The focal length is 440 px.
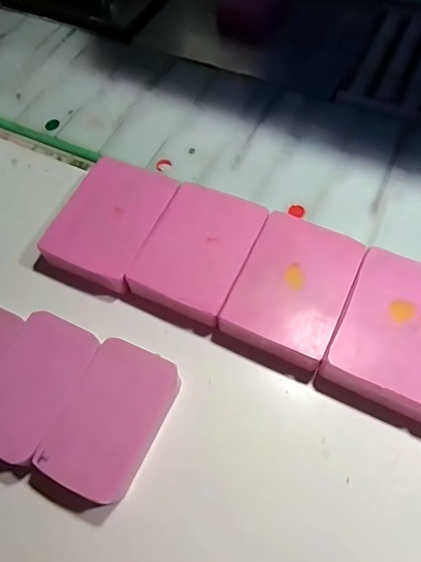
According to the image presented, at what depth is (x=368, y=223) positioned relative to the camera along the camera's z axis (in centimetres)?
27.0

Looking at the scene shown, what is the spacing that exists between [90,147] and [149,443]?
0.671 ft

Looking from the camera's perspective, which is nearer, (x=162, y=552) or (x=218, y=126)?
(x=162, y=552)

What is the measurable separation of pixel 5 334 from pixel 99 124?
0.548 ft

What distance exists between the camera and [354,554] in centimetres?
19.9

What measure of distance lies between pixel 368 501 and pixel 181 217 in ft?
0.582

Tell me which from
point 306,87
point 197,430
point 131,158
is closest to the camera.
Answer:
point 197,430

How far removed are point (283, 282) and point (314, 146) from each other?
0.113 metres

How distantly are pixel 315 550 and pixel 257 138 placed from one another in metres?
0.247

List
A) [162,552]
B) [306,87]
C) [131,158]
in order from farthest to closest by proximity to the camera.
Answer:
1. [306,87]
2. [131,158]
3. [162,552]

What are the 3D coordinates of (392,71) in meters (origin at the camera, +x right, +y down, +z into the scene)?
(0.143, -0.165, 0.350)

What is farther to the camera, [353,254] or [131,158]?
[131,158]

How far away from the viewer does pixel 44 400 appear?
217 millimetres

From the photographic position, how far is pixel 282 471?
0.217 meters

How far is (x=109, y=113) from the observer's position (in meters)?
0.325

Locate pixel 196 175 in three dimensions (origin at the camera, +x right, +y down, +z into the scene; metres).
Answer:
(-0.009, -0.070, 0.294)

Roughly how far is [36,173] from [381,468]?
284mm

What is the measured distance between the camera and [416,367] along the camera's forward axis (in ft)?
0.713

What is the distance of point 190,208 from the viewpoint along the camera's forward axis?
0.267 meters

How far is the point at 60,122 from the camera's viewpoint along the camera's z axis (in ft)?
1.063

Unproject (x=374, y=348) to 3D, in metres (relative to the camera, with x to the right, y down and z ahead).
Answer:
(0.082, 0.034, 0.223)

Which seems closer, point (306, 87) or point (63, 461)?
point (63, 461)

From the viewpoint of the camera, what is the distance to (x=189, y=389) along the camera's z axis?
23.5cm
